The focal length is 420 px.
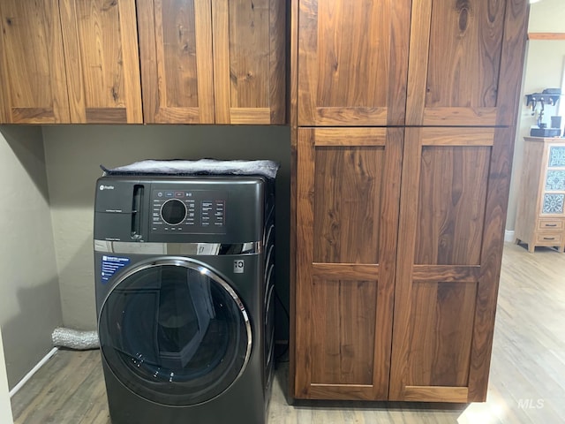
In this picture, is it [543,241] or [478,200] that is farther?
[543,241]

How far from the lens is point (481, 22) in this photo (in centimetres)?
151

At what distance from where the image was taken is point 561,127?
4.25m

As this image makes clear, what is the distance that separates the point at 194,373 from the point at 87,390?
0.77 m

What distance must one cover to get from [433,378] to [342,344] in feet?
1.37

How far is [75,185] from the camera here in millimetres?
2293

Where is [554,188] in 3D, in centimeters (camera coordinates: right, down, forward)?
(264, -23, 410)

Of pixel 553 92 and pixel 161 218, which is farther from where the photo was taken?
pixel 553 92

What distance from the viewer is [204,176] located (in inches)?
64.2

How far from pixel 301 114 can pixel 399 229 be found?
0.59 metres

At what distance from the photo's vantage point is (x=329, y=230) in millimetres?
1685

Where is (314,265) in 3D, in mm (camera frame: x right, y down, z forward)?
(131, 217, 1714)

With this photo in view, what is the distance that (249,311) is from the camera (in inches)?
61.2

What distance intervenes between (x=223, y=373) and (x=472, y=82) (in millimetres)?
1431

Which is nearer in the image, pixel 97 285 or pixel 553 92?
pixel 97 285

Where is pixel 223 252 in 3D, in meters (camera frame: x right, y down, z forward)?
(-0.21, 0.15, 1.53)

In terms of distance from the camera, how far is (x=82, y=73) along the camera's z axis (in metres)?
1.84

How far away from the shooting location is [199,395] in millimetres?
1633

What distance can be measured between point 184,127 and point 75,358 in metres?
1.39

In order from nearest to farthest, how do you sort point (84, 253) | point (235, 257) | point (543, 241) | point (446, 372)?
point (235, 257), point (446, 372), point (84, 253), point (543, 241)

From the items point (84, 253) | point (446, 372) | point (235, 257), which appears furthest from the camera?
point (84, 253)

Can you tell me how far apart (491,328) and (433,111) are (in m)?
0.92

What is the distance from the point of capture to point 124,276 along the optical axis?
1548 millimetres
